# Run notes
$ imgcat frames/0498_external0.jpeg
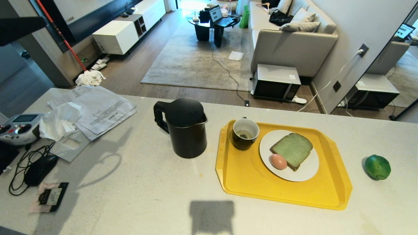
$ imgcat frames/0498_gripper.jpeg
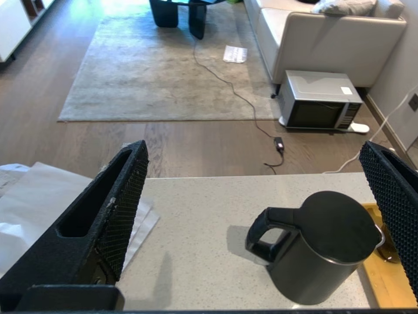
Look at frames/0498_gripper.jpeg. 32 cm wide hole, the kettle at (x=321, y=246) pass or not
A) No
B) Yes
B
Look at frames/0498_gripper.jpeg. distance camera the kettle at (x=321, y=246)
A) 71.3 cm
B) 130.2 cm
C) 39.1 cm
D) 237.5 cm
C
